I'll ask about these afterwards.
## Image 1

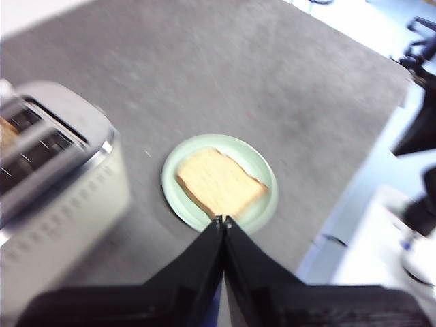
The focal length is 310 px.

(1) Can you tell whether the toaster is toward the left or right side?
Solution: left
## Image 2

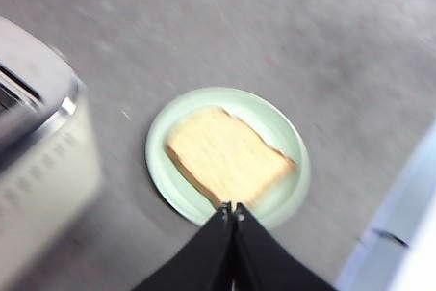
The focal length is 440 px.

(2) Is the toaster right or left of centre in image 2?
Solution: left
